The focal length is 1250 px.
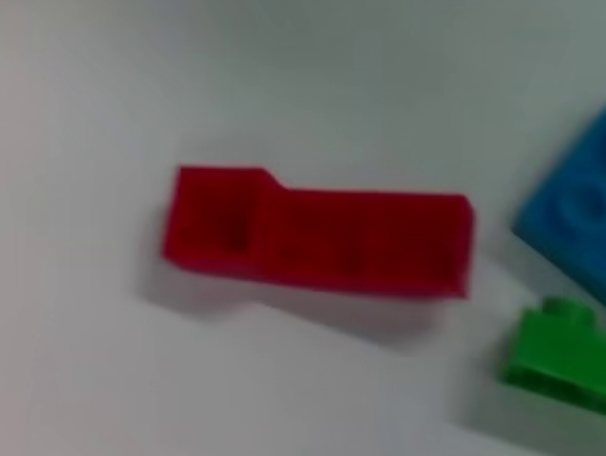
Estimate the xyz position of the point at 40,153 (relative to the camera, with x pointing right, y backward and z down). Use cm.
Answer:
(-4.4, -21.7, -1.3)

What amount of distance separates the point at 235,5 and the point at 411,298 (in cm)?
6.2

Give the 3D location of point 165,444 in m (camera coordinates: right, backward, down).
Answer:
(-0.021, -0.205, 0.034)

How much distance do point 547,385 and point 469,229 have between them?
0.091ft

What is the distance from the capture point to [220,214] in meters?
0.204

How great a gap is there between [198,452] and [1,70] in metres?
0.074

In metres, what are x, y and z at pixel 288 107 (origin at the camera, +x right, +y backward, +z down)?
(-0.003, -0.219, -0.021)

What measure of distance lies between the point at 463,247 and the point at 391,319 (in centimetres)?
1.8

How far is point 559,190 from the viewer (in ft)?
0.680

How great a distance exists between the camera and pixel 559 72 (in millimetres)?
221

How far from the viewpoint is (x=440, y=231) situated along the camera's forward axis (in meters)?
0.202

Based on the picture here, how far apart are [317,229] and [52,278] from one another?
44mm

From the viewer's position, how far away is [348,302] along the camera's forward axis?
0.691 ft

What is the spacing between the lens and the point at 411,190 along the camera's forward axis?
21.5cm

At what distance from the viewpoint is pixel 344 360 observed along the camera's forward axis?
0.208m

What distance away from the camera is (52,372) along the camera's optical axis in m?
0.207

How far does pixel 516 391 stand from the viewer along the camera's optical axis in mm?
207
